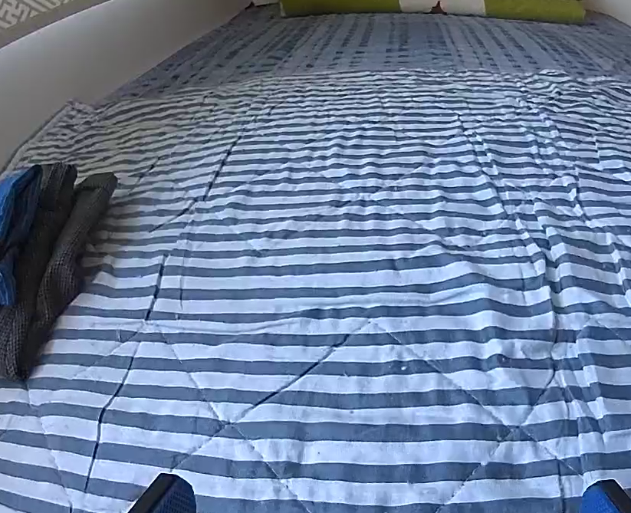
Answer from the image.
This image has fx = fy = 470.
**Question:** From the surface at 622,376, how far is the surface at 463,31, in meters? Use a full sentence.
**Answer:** In the real scene, the surface at 622,376 and the surface at 463,31 are separated by 1.245 meters, point to point.

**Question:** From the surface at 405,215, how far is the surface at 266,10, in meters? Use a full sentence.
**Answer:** In the real scene, the surface at 405,215 and the surface at 266,10 are separated by 1.878 meters, point to point.

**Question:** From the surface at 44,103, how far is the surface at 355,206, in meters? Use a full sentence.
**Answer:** In the real scene, the surface at 44,103 and the surface at 355,206 are separated by 0.756 meters, point to point.

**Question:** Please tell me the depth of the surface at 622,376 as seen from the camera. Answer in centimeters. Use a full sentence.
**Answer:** The surface at 622,376 is at a depth of 23.6 centimeters.

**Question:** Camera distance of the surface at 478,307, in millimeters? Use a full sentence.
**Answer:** Seen from the camera, the surface at 478,307 lies at a depth of 298 millimeters.

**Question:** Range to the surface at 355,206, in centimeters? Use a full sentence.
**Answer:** Along the camera's viewing axis, the surface at 355,206 is 41.8 centimeters out.

